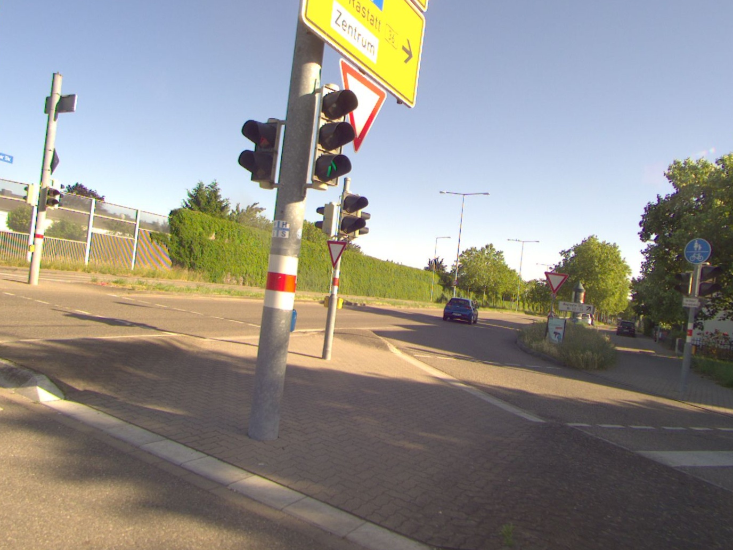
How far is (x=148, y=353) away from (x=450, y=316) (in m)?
24.2

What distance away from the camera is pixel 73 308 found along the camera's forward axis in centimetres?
1239

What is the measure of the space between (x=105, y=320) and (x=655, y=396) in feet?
39.5

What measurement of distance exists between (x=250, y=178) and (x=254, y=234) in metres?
49.6

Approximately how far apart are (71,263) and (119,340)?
1252 inches

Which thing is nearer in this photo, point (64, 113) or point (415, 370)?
point (415, 370)

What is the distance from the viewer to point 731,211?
25.3m

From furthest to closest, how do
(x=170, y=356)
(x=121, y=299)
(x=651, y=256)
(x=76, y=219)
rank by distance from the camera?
(x=76, y=219)
(x=651, y=256)
(x=121, y=299)
(x=170, y=356)

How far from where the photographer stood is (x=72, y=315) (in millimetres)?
11258

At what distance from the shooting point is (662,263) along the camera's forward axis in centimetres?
2740

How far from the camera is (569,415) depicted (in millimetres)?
8058

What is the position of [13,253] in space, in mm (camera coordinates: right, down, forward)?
(-22421, -1260, 33690)

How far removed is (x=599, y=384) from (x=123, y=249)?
123 feet

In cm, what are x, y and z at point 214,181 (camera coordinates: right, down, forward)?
(-1734, -1028, 6063)

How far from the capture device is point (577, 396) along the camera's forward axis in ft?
33.2

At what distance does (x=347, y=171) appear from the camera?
4589 millimetres

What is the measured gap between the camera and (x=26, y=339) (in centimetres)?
805

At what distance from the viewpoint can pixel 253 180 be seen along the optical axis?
4979 mm

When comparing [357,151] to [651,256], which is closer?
[357,151]

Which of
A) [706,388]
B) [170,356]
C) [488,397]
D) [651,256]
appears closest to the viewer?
[170,356]

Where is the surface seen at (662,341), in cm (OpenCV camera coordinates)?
(2500, 544, 4395)

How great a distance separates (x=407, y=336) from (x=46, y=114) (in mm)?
13198

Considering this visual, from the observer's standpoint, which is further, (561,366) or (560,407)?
(561,366)
